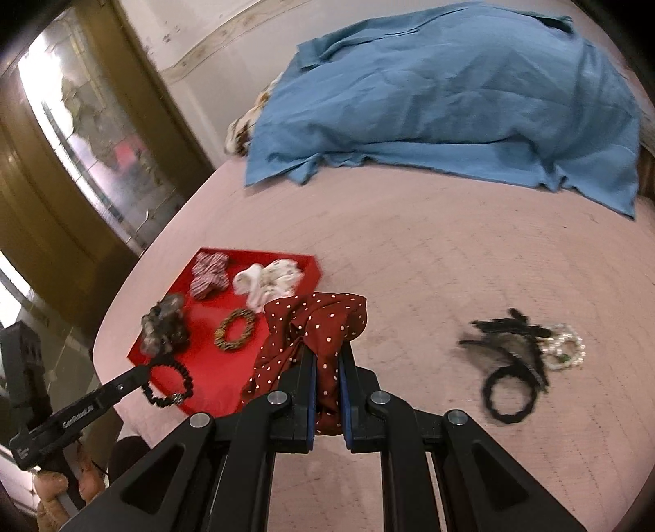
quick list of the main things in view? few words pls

hair ties, scrunchies, tray, blue cloth, pink cover, gripper

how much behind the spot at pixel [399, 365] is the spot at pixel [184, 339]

about 7cm

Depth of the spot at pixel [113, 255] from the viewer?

about 75cm

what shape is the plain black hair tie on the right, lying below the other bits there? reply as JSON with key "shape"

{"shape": "ring"}

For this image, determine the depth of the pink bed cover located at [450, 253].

about 29cm

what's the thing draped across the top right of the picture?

It's a blue cloth.

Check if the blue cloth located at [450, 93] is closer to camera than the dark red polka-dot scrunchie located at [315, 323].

no

